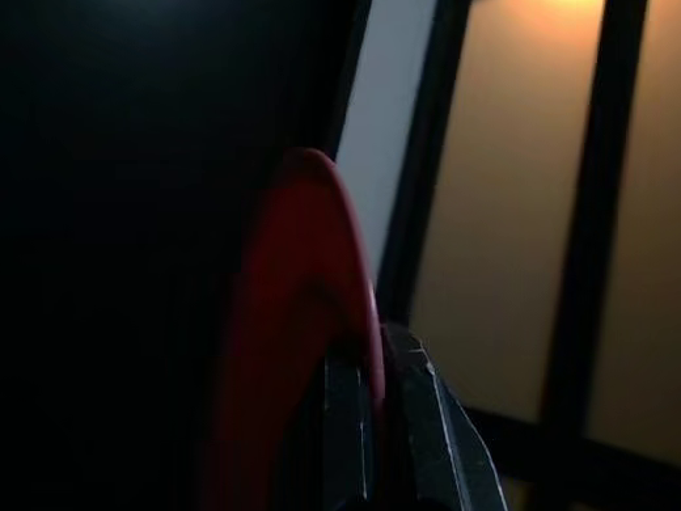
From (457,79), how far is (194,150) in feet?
1.617

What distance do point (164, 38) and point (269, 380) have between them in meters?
0.684

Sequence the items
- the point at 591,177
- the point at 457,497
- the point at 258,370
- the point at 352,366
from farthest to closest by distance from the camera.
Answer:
the point at 591,177 > the point at 258,370 > the point at 352,366 > the point at 457,497

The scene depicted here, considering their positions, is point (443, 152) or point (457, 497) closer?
point (457, 497)

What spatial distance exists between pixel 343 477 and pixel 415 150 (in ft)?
3.135

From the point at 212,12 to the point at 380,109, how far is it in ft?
1.086

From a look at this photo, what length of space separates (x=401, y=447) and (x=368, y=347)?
0.71 inches

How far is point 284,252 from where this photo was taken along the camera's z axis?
0.181 meters

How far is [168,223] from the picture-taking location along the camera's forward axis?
744 mm

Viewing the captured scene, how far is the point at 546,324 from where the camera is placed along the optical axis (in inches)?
29.78

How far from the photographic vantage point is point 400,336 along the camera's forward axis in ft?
0.302

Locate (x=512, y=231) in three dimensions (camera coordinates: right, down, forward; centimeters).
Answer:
(26.4, -3.7, 82.6)

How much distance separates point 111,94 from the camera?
27.01 inches

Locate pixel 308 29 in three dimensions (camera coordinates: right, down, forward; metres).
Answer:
(-0.055, -0.385, 0.903)

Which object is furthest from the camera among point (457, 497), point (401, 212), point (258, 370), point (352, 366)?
point (401, 212)

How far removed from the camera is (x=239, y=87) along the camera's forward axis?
0.815m

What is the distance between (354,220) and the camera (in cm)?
9.9

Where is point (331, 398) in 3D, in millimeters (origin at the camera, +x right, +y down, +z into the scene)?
(-1, 21, 79)

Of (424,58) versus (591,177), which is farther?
(424,58)

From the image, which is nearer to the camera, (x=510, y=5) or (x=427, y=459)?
(x=427, y=459)

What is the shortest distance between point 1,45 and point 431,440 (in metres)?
0.721

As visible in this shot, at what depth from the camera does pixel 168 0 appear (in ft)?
2.404

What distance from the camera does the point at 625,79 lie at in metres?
0.748
